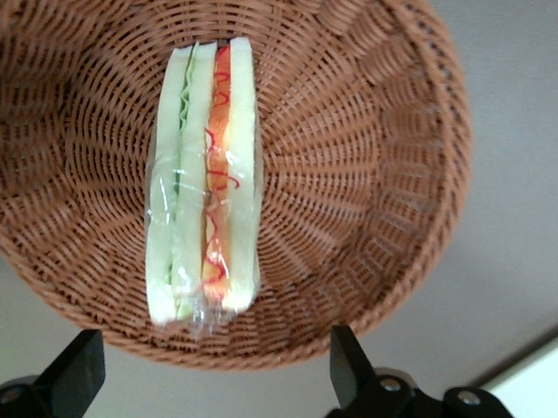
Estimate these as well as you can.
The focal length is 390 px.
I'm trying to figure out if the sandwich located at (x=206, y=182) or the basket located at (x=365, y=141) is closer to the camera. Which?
sandwich

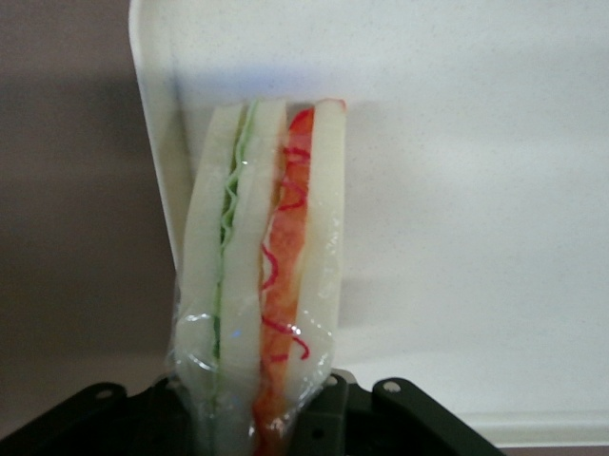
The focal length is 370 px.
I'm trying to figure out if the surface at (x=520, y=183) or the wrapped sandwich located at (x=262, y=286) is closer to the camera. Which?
wrapped sandwich located at (x=262, y=286)

